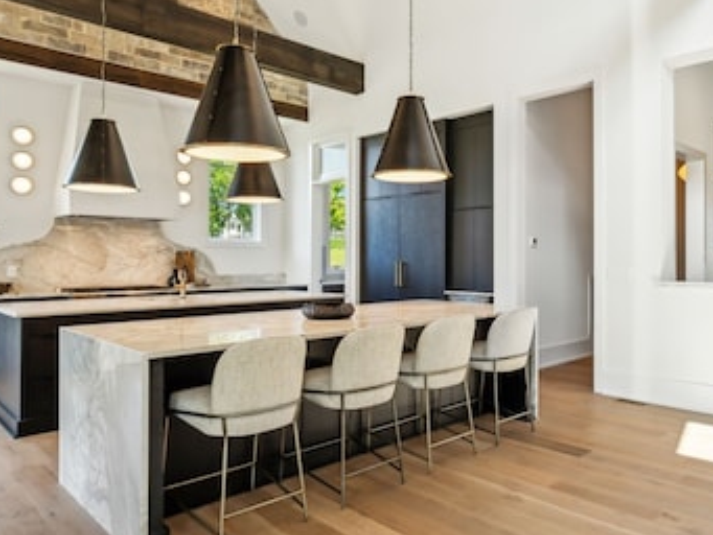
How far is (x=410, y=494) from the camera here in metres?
2.96

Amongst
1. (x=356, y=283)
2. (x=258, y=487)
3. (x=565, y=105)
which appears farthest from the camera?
(x=356, y=283)

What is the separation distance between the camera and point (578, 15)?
195 inches

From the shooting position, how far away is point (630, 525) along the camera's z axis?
2520mm

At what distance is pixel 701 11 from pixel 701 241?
262 cm

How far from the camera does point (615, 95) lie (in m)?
4.69

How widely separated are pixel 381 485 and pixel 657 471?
1527 mm

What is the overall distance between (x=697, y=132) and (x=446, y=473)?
439cm

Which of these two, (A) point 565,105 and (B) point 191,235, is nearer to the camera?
(A) point 565,105

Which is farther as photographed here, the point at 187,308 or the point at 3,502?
the point at 187,308

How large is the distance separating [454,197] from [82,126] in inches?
165

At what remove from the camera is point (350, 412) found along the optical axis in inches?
140

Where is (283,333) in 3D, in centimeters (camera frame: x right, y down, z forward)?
(-35, 32, 295)

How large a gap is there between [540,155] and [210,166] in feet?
14.9

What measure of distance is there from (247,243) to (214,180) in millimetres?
974

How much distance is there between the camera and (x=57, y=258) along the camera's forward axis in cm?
702

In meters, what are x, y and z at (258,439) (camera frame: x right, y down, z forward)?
(-0.49, 0.89, 3.11)

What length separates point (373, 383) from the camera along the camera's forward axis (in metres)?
2.92

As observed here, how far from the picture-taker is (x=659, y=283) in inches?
177

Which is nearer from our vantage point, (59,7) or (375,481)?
(375,481)

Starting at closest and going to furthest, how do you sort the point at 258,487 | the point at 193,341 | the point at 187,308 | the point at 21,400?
1. the point at 193,341
2. the point at 258,487
3. the point at 21,400
4. the point at 187,308

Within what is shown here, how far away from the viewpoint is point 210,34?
5.61m

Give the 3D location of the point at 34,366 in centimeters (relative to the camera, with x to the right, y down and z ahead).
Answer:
(-212, 66, 414)
